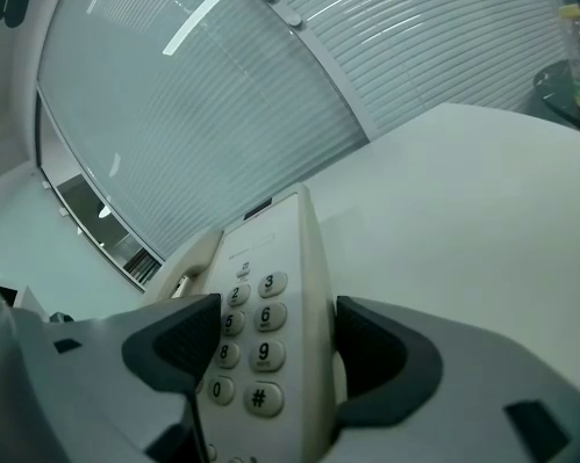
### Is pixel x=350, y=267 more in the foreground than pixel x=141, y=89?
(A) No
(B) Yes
B

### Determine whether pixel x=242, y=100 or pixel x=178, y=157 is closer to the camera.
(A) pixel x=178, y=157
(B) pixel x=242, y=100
B

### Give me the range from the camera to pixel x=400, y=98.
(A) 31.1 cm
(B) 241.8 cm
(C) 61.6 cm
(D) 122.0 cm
A

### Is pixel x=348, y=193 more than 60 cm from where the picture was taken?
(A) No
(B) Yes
A

